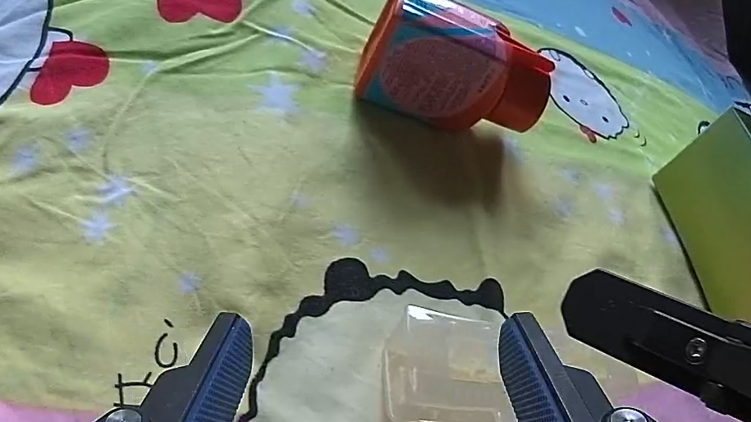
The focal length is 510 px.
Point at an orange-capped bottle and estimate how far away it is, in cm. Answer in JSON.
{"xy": [444, 65], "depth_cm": 19.8}
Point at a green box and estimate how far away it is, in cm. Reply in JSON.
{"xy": [731, 194], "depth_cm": 22.9}
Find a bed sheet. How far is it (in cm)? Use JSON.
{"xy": [43, 50], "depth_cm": 16.9}
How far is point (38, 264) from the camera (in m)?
0.129
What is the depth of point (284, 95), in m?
0.204
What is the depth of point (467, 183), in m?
0.218
